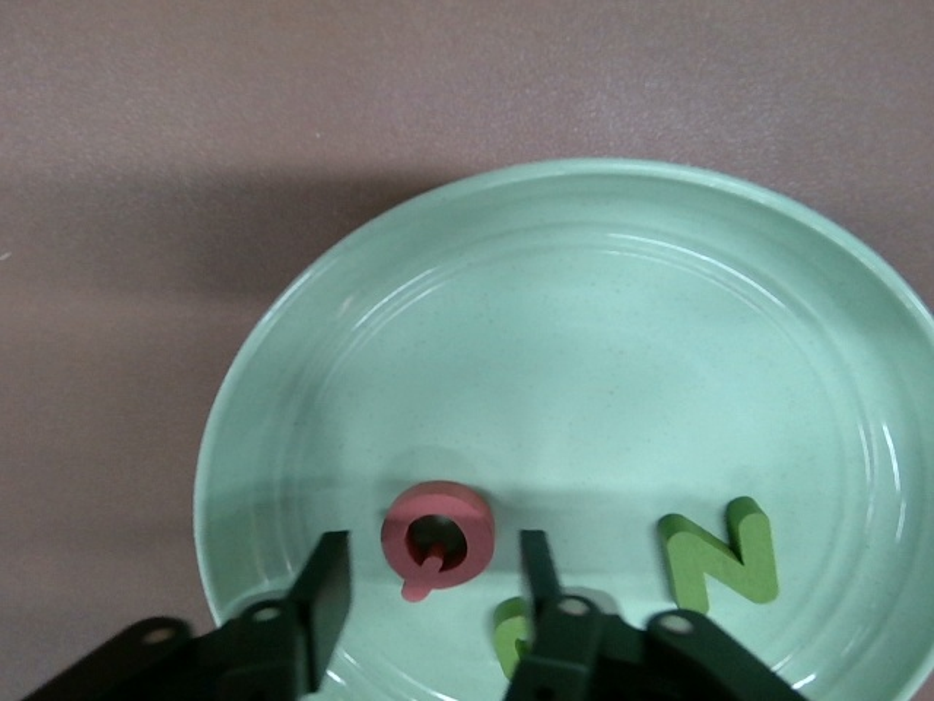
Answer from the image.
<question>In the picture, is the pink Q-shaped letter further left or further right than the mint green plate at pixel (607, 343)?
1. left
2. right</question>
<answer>1. left</answer>
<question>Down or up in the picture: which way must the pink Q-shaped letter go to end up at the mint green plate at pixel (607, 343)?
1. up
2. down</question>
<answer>1. up</answer>
